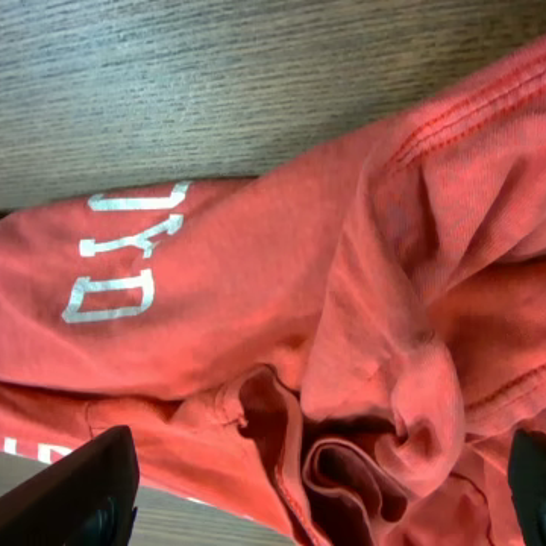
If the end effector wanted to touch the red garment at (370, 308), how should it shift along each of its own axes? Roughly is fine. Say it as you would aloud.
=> Right: one centimetre; up: zero centimetres; forward: six centimetres
